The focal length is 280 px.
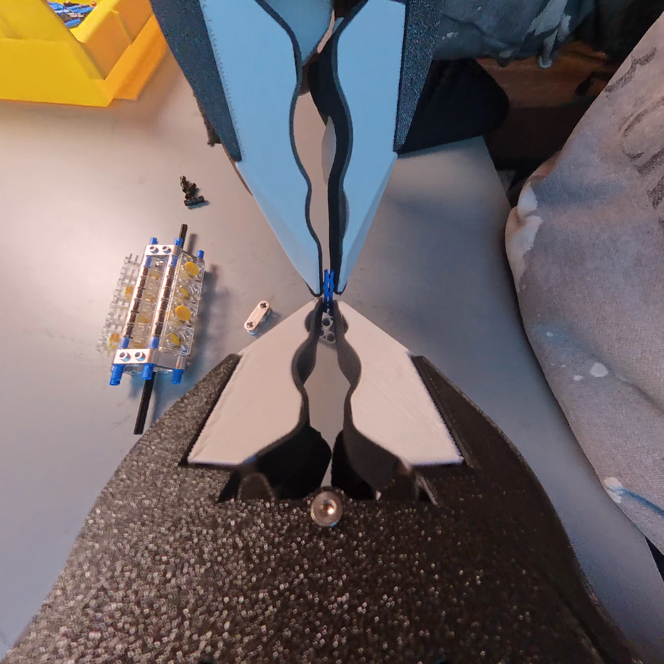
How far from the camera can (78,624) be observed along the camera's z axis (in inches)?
1.57

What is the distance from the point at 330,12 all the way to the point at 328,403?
6.88 inches

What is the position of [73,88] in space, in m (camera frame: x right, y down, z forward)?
(-0.239, -0.226, 0.258)

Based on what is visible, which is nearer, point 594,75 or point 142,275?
point 142,275

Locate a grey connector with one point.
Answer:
(327, 328)

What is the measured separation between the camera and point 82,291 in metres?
0.196

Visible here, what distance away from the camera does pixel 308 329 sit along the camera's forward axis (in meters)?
0.110

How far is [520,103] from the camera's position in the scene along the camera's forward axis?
1452 millimetres

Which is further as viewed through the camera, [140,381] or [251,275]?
[251,275]

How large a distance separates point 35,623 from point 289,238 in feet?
0.391

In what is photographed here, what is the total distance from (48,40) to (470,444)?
39.8 cm

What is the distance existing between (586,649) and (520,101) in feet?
6.927

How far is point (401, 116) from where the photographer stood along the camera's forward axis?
4.18 inches

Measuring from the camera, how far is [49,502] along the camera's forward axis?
14.7 centimetres

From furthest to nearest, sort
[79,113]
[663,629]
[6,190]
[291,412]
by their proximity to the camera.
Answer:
[79,113] → [6,190] → [663,629] → [291,412]

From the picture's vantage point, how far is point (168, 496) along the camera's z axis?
0.057 meters

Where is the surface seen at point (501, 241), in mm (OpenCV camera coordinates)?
(136, -73, 223)

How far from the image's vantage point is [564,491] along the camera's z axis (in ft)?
0.506

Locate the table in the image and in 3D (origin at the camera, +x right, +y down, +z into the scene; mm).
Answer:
(72, 162), at (-230, -150, 246)
